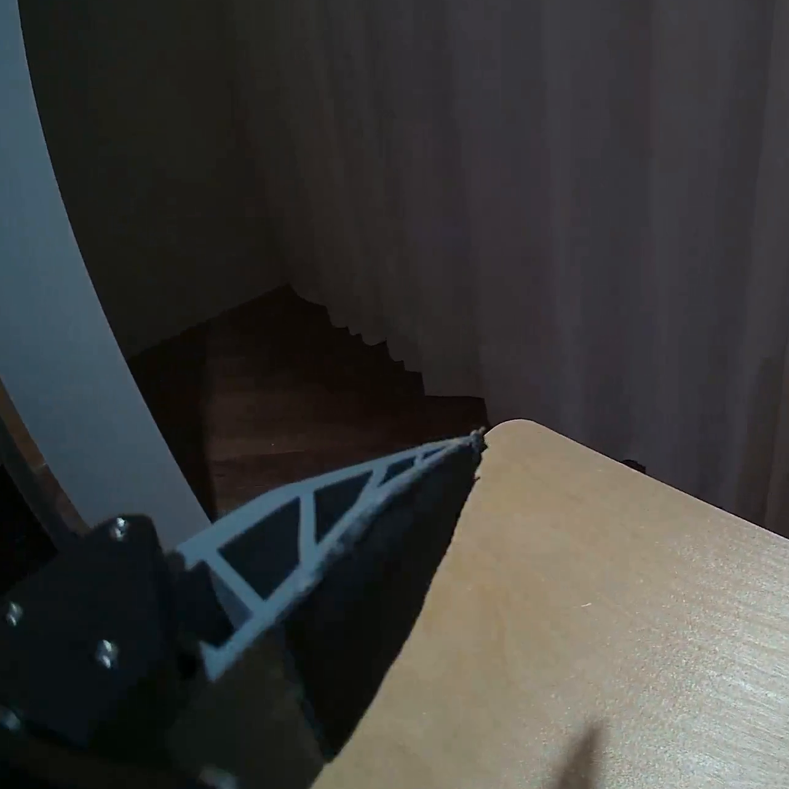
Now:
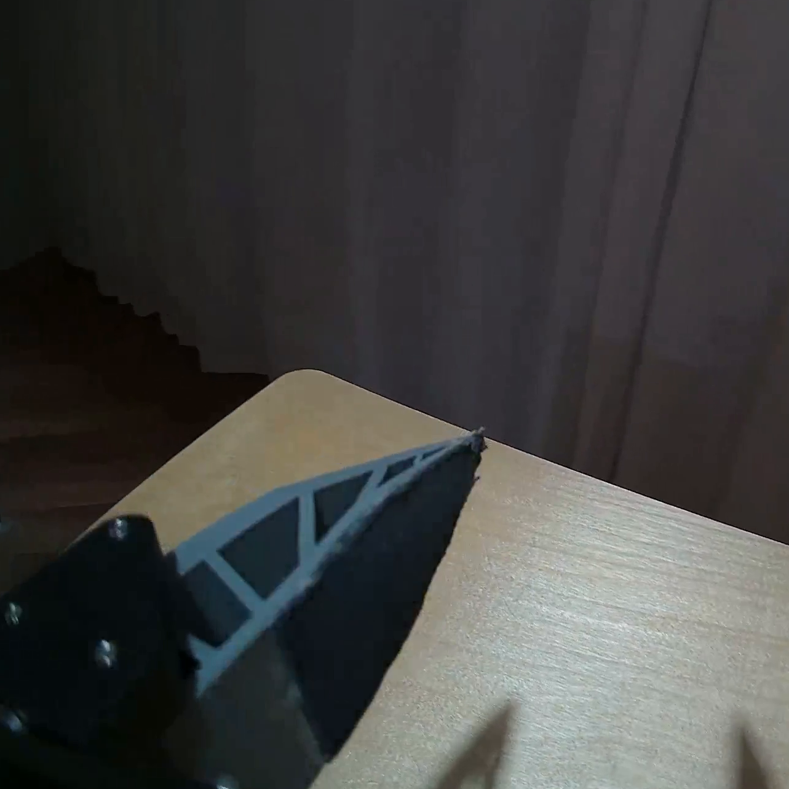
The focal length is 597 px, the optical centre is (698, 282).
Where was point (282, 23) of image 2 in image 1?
[485, 79]
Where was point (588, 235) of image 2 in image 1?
[780, 266]
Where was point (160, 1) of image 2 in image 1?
[370, 64]
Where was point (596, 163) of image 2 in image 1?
[786, 193]
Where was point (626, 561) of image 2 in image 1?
out of view
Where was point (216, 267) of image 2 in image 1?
[437, 302]
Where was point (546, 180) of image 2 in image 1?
[736, 213]
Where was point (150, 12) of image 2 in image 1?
[362, 74]
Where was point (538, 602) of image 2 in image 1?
[745, 682]
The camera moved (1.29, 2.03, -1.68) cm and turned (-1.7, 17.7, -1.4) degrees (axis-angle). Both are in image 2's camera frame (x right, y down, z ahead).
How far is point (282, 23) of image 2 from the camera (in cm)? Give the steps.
Match in image 1: (485, 79)
Lens distortion: too large to triangulate
Depth: about 84.7 cm
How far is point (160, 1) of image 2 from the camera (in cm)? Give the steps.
Match in image 1: (370, 64)
Lens distortion: too large to triangulate
Depth: about 88.9 cm
